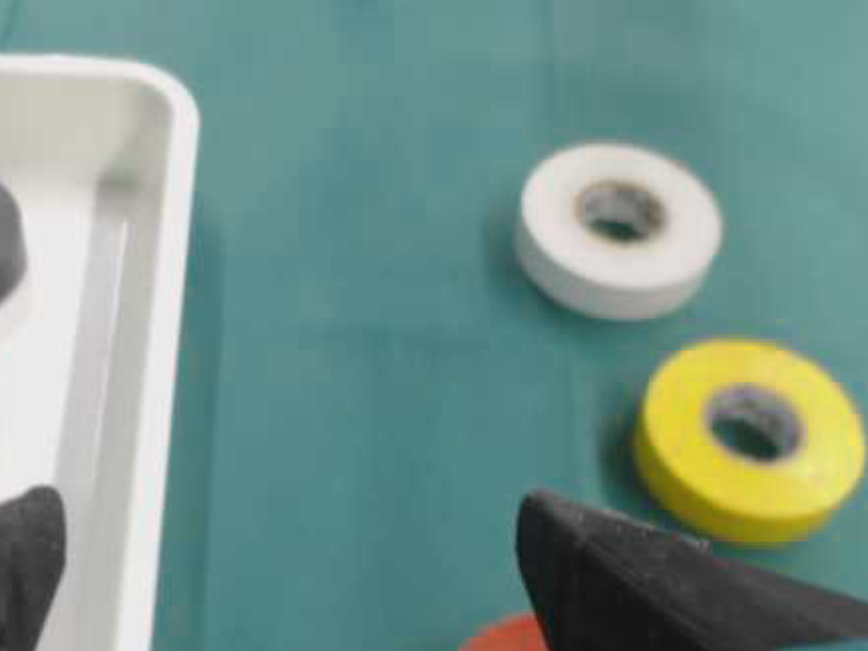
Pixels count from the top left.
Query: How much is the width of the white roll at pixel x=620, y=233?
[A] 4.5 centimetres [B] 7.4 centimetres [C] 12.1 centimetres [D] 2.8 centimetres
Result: B
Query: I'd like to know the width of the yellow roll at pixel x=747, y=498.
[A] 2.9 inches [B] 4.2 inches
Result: A
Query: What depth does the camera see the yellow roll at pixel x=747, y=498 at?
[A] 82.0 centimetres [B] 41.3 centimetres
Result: B
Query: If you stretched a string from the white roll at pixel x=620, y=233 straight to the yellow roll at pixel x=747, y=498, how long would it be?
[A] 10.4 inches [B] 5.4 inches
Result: B
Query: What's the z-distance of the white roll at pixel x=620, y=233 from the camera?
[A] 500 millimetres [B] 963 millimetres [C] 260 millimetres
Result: A
